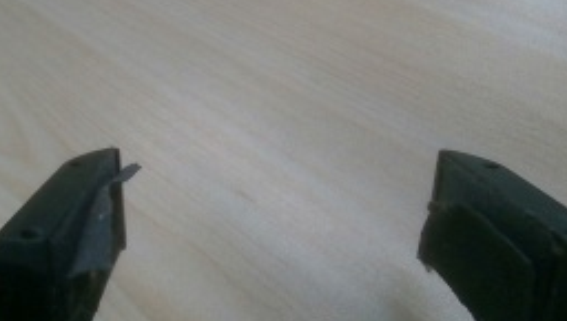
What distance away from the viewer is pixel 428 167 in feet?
0.479

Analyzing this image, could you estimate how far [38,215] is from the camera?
6.8 centimetres

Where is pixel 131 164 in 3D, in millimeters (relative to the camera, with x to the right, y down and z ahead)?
(-50, 1, 153)

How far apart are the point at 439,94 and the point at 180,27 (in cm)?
9.7

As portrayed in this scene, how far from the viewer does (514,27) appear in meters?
0.169

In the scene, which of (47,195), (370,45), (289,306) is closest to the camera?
(47,195)

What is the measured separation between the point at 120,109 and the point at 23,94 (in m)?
0.042

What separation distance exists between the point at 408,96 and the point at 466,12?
0.042 meters

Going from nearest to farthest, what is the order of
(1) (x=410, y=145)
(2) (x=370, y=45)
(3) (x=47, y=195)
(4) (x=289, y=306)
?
(3) (x=47, y=195), (4) (x=289, y=306), (1) (x=410, y=145), (2) (x=370, y=45)

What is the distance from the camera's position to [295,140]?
15.4 centimetres

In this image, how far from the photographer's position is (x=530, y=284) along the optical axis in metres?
0.073

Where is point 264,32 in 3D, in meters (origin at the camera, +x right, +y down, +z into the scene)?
(-0.007, -0.048, 0.177)

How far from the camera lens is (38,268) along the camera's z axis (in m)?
0.062

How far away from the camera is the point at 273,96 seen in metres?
0.163

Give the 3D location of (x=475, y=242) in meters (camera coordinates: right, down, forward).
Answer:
(0.032, 0.014, 0.086)

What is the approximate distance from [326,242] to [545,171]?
65 mm

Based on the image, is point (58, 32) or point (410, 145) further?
point (58, 32)

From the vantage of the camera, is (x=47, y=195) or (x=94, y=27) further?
(x=94, y=27)

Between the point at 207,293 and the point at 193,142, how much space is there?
0.049 meters

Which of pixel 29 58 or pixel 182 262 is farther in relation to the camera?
pixel 29 58

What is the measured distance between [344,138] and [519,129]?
0.167 ft

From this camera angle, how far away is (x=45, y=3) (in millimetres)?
196

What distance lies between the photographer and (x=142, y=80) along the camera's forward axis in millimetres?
171
